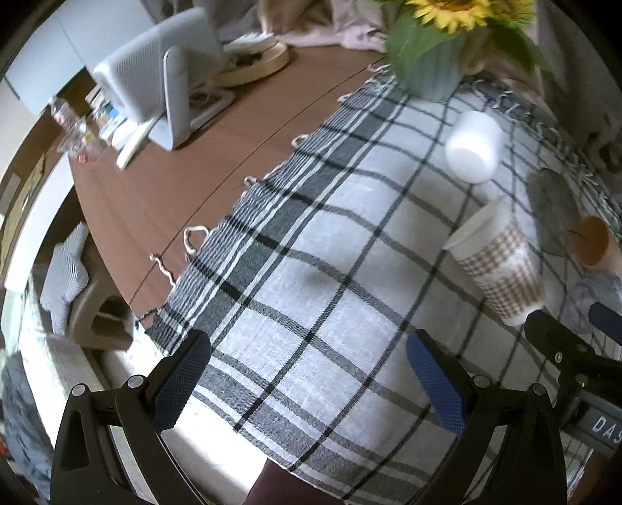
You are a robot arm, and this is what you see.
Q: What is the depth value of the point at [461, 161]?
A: Maybe 18.9 centimeters.
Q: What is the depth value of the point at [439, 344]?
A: Maybe 16.8 centimeters.
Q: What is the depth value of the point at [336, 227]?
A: Maybe 20.9 centimeters.
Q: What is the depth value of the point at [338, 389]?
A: Maybe 16.6 centimeters.
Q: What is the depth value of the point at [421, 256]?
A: Maybe 19.3 centimeters.
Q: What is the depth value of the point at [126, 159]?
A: Maybe 28.4 centimeters.
